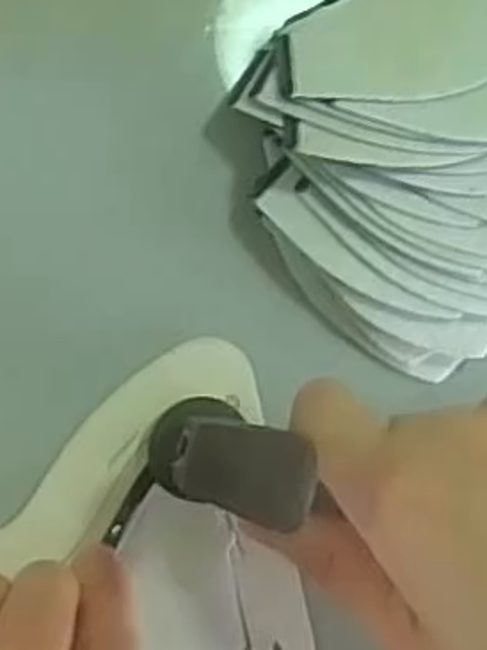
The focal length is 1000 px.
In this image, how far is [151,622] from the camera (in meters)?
0.295

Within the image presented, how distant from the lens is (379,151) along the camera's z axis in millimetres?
287

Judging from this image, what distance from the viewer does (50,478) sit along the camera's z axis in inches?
11.36

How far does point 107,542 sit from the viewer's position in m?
0.291

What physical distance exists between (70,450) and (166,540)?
3.9 cm

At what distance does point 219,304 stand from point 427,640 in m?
0.114

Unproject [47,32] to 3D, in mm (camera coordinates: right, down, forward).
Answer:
(-59, -88, 293)

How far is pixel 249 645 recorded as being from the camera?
0.301 meters

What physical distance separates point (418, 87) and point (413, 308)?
0.213 ft

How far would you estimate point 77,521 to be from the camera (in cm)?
28.9

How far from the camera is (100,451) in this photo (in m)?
0.292

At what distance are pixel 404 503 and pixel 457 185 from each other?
0.107 metres

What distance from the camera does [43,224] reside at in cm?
29.2

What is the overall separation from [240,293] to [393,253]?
4.7 centimetres

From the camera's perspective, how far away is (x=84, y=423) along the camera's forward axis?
29.2 cm

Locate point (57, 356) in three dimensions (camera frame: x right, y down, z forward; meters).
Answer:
(-0.055, 0.009, 0.291)

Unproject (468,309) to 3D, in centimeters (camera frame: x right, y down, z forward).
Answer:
(6.8, -0.5, 30.9)

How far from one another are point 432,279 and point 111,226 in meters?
0.097
